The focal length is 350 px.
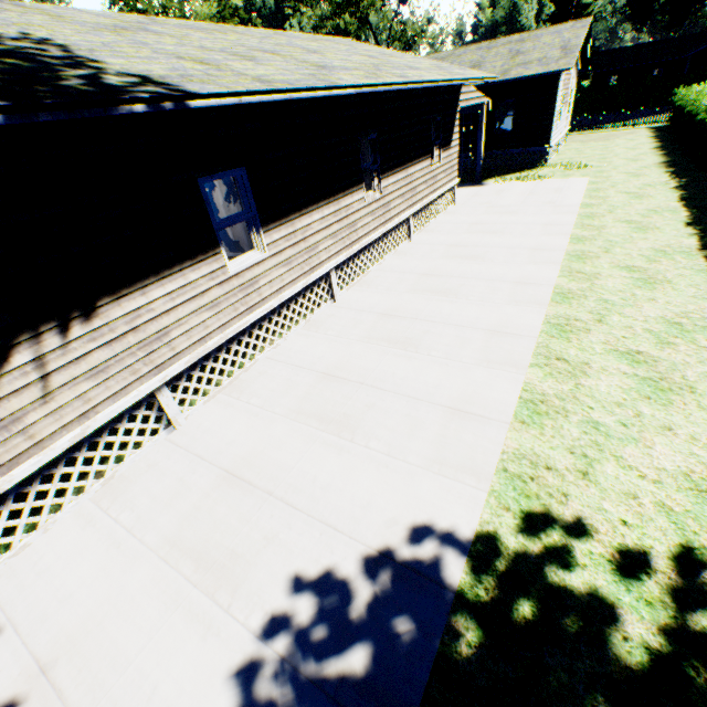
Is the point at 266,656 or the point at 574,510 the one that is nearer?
the point at 266,656

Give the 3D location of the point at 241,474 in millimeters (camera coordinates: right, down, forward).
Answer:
(-1623, 1751, 5117)

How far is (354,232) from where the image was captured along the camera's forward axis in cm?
954

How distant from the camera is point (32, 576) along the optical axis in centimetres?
427

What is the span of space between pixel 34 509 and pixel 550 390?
314 inches

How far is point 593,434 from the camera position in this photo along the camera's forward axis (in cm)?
487

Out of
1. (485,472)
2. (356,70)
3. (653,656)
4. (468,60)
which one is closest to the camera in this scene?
(653,656)

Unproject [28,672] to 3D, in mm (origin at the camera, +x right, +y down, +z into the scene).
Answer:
(-3191, 3126, 3467)

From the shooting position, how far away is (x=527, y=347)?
6.68 m

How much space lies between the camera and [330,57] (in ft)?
29.1

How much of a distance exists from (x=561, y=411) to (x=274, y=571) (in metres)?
4.49

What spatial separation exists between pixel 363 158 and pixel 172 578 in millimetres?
17953

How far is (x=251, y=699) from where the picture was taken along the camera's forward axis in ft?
10.1

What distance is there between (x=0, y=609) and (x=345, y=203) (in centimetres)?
913

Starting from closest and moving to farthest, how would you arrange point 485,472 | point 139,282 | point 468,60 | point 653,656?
1. point 653,656
2. point 485,472
3. point 139,282
4. point 468,60

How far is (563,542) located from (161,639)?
4264 millimetres

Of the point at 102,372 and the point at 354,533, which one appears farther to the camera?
the point at 102,372

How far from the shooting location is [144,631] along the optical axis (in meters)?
3.62

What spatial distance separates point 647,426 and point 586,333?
2454 millimetres

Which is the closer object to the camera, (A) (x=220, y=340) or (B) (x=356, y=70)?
(A) (x=220, y=340)

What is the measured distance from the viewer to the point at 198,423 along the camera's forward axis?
6160 millimetres

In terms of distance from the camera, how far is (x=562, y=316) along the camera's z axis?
7402 mm

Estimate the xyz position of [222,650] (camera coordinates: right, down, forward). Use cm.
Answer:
(-126, 285, 340)
